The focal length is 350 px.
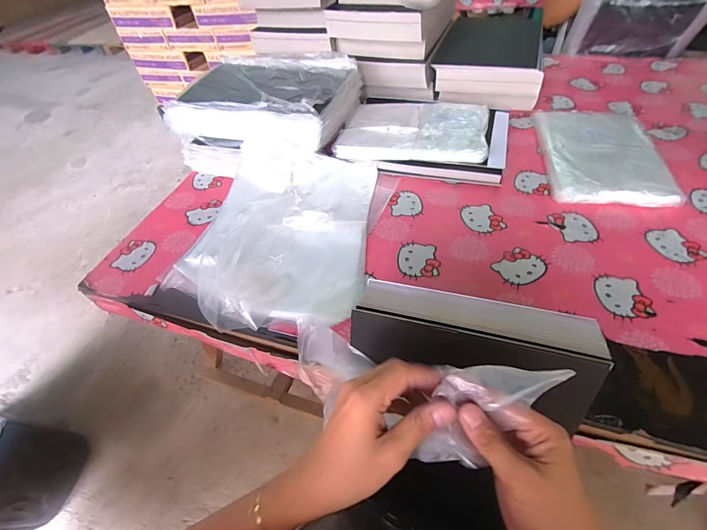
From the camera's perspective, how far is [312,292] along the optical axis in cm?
58.9

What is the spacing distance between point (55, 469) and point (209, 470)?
0.483m

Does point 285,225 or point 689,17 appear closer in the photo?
point 285,225

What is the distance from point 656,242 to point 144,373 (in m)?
1.795

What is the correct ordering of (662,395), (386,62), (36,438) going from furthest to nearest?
(36,438), (386,62), (662,395)

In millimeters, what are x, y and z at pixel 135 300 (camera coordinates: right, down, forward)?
(-386, 63, 615)

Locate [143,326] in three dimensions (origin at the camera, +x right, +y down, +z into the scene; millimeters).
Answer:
(-1038, 304, 1710)

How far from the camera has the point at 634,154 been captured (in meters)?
0.730

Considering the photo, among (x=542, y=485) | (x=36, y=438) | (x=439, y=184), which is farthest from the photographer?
(x=36, y=438)

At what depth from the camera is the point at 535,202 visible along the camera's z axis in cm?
70.8

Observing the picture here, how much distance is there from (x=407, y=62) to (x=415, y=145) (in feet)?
1.117

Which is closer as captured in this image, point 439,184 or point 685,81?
point 439,184

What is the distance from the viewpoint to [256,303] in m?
0.541

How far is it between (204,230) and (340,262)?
1.021ft

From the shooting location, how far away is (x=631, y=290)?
549mm

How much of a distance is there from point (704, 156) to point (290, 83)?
3.138 feet

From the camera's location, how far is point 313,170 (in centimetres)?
78.7

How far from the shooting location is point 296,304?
1.854 ft

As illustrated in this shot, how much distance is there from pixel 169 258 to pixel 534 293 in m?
0.665

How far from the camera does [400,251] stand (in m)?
0.645

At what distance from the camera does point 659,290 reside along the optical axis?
55.0 centimetres

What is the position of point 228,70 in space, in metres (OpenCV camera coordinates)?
(-0.338, -0.524, 0.935)
